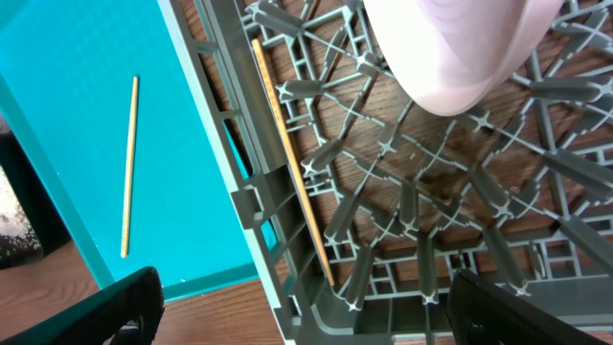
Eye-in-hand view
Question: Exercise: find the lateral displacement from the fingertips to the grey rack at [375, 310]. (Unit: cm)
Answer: 6.7 cm to the right

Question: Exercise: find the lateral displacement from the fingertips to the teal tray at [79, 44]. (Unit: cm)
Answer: 26.1 cm to the left

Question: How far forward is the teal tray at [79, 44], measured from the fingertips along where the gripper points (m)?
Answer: 0.311 m

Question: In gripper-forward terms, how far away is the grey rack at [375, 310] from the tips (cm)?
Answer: 14.0 cm

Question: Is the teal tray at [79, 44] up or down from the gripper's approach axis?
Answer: up

